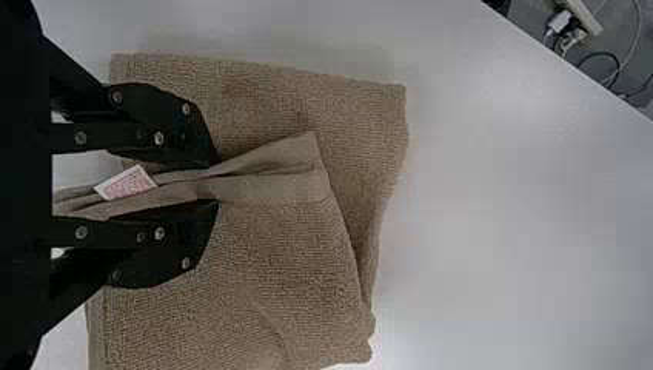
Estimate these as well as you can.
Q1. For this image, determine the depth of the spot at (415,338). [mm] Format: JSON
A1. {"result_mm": 305}

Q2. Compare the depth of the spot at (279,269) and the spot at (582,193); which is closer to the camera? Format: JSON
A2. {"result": "spot at (279,269)"}

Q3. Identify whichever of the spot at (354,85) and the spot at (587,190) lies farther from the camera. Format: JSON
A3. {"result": "spot at (587,190)"}

